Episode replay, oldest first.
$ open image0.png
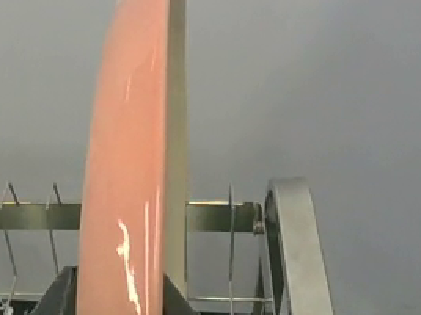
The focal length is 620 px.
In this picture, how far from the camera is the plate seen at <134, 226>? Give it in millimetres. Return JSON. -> {"result_mm": 99}
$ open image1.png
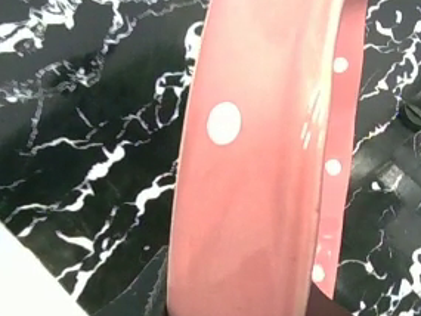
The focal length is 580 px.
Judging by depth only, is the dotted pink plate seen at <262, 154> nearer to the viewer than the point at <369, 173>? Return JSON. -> {"result": true}
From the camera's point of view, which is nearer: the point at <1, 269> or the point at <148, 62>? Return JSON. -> {"result": "point at <1, 269>"}
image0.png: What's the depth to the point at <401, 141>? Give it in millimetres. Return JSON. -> {"result_mm": 593}
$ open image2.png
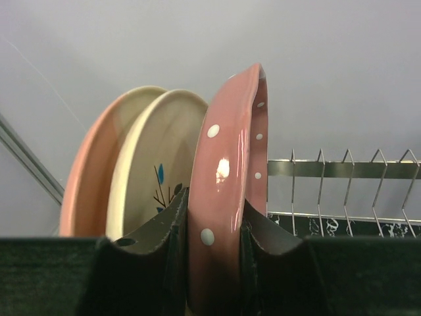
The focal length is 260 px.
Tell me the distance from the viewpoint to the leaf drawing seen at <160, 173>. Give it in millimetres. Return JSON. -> {"result_mm": 157}
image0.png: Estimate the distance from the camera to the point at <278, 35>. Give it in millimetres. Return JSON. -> {"result_mm": 521}
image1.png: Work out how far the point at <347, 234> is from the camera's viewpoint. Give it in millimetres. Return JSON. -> {"result_mm": 377}
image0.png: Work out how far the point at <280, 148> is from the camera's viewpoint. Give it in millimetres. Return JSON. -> {"result_mm": 602}
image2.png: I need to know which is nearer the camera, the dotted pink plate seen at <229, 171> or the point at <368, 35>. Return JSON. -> {"result": "dotted pink plate seen at <229, 171>"}
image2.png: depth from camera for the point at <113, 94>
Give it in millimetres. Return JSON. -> {"result_mm": 499}
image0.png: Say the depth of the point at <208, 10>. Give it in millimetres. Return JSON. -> {"result_mm": 506}
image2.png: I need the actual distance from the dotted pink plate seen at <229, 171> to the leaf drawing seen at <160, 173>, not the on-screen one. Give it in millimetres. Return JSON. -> {"result_mm": 64}
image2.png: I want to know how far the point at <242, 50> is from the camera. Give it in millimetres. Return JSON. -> {"result_mm": 394}
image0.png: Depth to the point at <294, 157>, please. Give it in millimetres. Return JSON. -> {"result_mm": 610}
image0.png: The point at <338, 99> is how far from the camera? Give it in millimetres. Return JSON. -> {"result_mm": 563}
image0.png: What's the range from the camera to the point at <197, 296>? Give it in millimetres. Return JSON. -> {"result_mm": 744}
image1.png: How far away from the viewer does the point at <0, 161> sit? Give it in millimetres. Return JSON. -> {"result_mm": 354}
